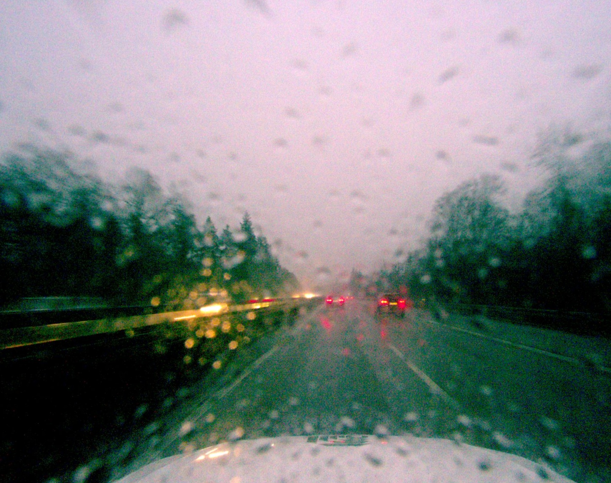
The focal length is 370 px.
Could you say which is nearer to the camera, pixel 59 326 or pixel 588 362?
pixel 59 326

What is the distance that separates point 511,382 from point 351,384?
107 inches

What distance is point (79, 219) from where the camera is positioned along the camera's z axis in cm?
4644

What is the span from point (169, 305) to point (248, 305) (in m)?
8.65

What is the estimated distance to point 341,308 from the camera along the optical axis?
36.0 meters

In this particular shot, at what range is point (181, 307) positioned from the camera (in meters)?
9.49

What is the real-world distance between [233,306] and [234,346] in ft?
13.0

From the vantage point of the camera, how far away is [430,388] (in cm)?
584

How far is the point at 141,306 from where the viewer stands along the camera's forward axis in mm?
7688

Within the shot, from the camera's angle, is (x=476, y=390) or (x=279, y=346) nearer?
(x=476, y=390)

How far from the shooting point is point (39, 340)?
574 centimetres

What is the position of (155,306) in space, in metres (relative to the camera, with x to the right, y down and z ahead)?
(-3.18, 1.38, 8.10)

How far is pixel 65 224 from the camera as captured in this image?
46.1 m

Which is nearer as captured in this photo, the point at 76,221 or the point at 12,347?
the point at 12,347

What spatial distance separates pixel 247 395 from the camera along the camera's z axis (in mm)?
5301

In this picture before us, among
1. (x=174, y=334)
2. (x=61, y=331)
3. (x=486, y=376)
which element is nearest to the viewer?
(x=61, y=331)

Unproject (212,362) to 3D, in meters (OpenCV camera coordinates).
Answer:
(-2.10, 2.69, 8.34)

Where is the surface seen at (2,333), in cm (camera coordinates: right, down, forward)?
(-344, 105, 444)

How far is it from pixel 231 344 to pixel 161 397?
5057 mm

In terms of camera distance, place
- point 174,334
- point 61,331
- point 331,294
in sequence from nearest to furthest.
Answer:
point 61,331 → point 174,334 → point 331,294

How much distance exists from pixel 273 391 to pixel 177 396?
146cm

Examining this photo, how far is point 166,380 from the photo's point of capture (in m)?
6.05

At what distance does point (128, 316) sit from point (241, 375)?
234 centimetres
